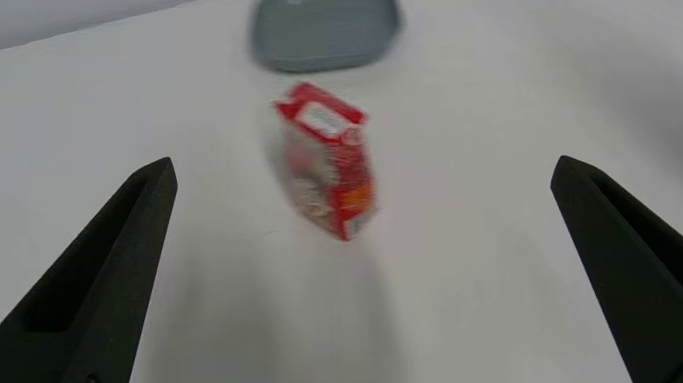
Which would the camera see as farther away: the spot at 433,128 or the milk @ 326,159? The spot at 433,128
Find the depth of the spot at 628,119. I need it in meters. ~0.357 meters
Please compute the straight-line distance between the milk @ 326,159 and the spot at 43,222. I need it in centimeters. ~22.3 centimeters
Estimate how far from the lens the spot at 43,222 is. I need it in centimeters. ~34.5 centimeters
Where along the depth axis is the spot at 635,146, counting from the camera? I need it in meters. ~0.340 meters
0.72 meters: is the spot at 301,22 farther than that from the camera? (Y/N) N
